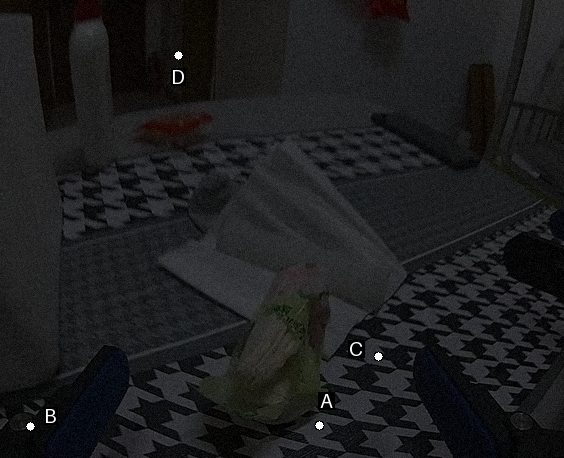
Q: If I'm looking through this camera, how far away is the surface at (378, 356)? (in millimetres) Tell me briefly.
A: The surface at (378, 356) sits about 168 millimetres away.
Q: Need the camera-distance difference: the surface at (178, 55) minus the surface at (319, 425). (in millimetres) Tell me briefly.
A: Roughly 2449 millimetres.
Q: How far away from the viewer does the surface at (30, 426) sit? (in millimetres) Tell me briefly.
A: 56 millimetres from the camera.
